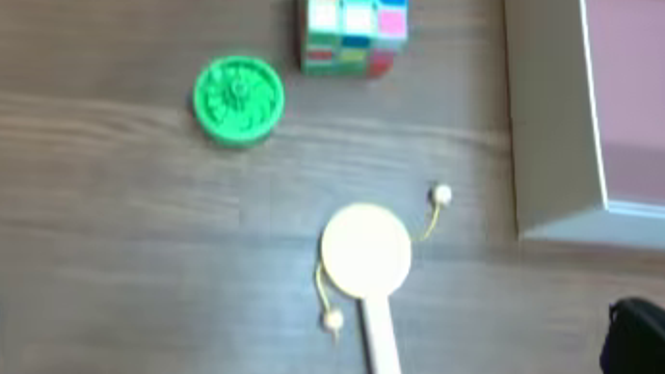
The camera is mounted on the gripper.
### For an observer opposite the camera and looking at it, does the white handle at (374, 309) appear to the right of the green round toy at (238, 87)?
No

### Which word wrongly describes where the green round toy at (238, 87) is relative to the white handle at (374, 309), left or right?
Right

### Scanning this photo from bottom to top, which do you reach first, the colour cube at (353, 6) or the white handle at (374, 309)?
The white handle

